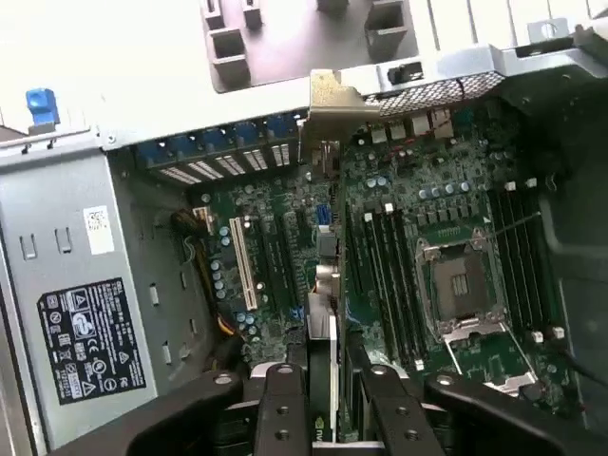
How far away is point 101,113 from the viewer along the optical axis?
20.2 centimetres

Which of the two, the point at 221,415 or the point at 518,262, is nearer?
the point at 221,415

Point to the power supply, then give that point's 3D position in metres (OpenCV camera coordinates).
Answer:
(86,333), at (-0.121, 0.057, 0.208)

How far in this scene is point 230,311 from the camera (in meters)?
0.351

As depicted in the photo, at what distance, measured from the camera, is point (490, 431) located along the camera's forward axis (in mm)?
88

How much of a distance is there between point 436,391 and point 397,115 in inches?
10.68

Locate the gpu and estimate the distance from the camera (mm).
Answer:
(323, 319), 143 mm

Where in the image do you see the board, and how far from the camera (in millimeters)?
(286, 237), 355 millimeters

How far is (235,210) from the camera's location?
1.164 feet

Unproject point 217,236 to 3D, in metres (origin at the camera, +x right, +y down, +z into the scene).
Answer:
(-0.081, 0.003, 0.354)

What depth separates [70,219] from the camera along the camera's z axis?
0.207 meters

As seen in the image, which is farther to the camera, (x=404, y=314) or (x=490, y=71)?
(x=404, y=314)

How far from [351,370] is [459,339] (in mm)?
266

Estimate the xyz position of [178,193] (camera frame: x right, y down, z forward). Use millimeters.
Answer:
(-110, -35, 329)

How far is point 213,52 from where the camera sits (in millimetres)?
334

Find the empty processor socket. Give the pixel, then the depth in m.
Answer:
(461,285), 0.357 m

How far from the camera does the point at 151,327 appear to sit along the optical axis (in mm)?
222

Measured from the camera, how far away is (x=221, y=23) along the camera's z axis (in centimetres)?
35.1

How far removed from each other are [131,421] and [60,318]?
0.527 ft

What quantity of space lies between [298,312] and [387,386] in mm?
254

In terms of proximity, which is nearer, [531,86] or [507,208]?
[531,86]
